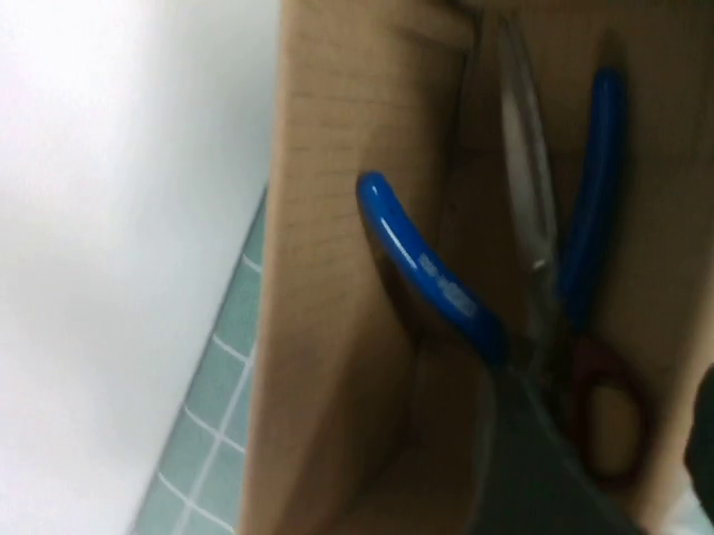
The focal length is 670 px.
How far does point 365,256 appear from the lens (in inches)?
8.50

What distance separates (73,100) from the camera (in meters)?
0.223

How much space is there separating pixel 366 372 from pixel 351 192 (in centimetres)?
7.4

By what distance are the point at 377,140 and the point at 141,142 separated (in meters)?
0.101

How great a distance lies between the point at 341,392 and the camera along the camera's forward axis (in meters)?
0.226

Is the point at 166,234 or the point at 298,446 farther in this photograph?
the point at 166,234

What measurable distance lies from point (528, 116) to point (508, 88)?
0.013 metres

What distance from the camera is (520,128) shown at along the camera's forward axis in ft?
0.771

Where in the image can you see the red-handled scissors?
[608,407]

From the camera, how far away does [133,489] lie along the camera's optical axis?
406mm

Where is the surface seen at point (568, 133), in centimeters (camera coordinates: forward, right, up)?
(23.1, 7.3, 5.1)

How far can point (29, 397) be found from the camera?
28.7 centimetres

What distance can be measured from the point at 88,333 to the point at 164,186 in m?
0.073

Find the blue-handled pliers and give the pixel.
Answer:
[430,269]

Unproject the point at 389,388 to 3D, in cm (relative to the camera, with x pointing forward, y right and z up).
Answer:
(26.7, 1.4, -4.2)

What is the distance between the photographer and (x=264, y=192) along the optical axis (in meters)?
0.335

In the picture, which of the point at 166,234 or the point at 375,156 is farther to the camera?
the point at 166,234

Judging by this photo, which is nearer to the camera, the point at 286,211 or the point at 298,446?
the point at 286,211

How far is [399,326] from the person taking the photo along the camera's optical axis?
260 millimetres
